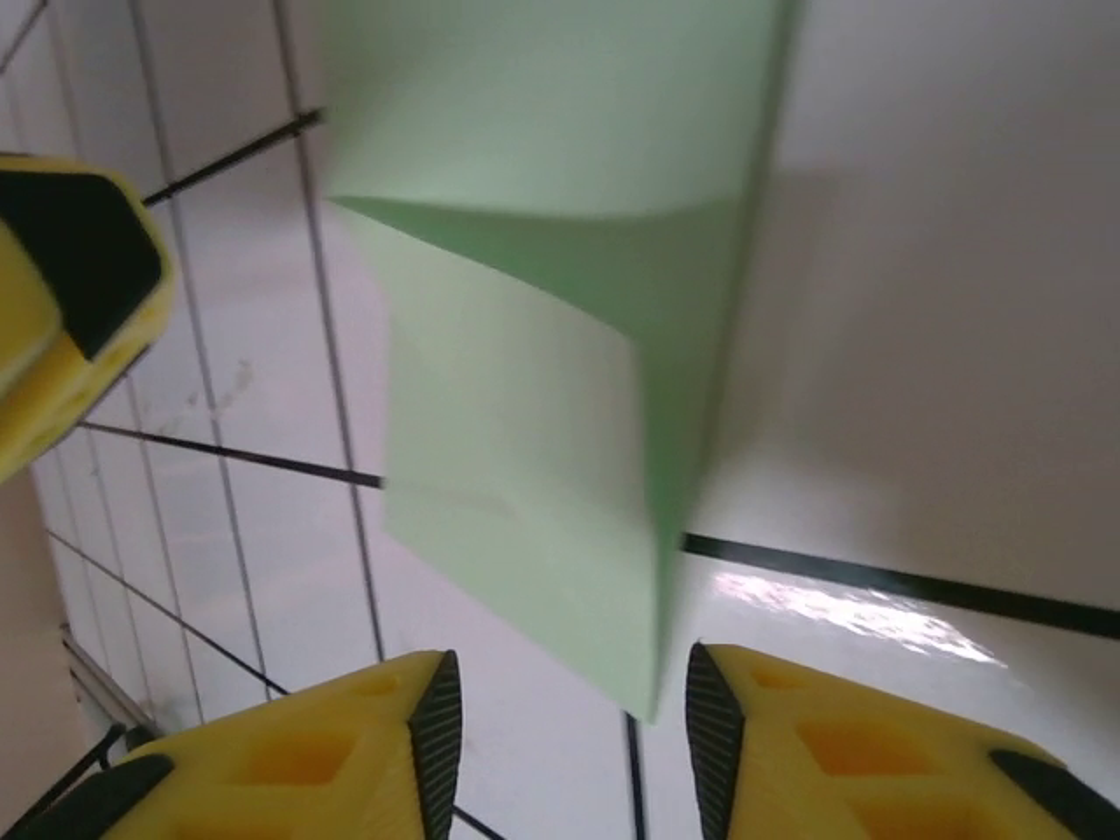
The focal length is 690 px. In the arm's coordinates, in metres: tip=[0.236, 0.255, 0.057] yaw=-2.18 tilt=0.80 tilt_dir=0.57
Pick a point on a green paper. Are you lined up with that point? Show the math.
Green paper: pixel (546, 158)
Where the gripper would land, going straight down: (737, 586)
Error right in the image ≈ -0.041 m
Error up in the image ≈ 0.078 m
Image right, in the arm's axes = (cos(yaw), sin(yaw)) = (cos(-2.18), sin(-2.18)) = (-0.572, -0.820)
Image up, in the arm's axes = (-sin(yaw), cos(yaw)) = (0.820, -0.572)
Move = error right × image right + error up × image up = -0.041 × (-0.572, -0.820) + 0.078 × (0.820, -0.572) = (0.087, -0.011) m
Target = tip + move = (0.236, 0.255) + (0.087, -0.011) = (0.323, 0.244) m
Distance to move = √(0.087² + (-0.011)²) = 0.088 m
Lined up (within 0.02 m)? 0.088 ≥ 0.02, so no
